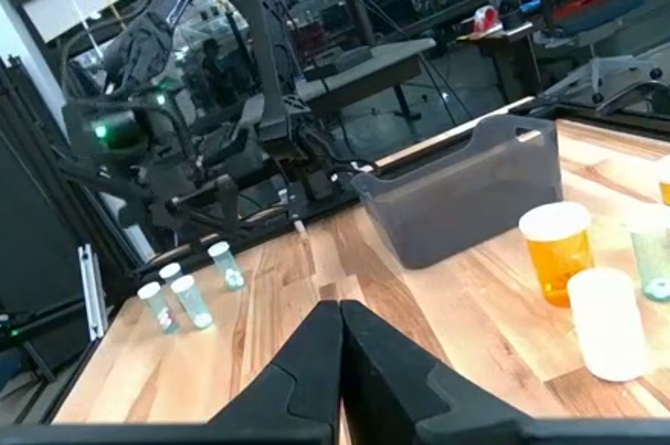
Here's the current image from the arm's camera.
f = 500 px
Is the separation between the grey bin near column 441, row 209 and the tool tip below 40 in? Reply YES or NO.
YES

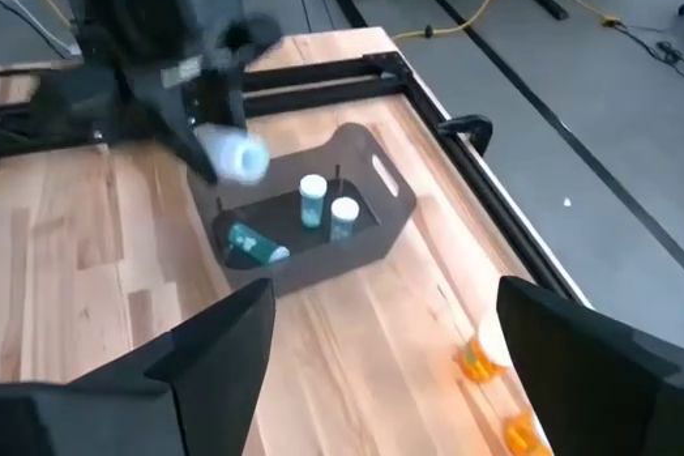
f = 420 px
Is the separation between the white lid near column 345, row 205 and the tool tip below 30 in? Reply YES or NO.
YES

